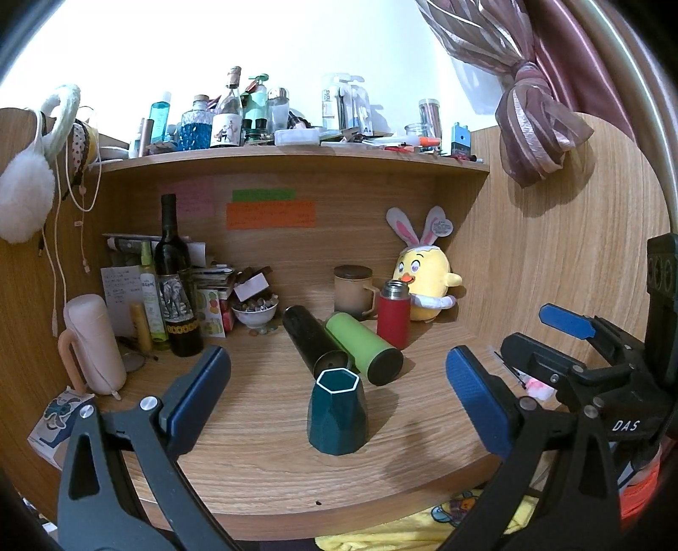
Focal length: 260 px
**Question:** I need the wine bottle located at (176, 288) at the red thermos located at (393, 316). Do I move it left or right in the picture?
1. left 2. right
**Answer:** 2

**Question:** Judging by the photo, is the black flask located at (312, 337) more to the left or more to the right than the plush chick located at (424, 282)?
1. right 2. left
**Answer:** 2

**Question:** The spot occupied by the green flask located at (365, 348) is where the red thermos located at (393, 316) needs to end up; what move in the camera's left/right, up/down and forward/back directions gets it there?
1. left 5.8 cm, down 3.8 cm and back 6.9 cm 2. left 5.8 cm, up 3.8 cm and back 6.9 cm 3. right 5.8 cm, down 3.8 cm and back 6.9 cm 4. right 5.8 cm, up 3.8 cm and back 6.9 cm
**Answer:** 1

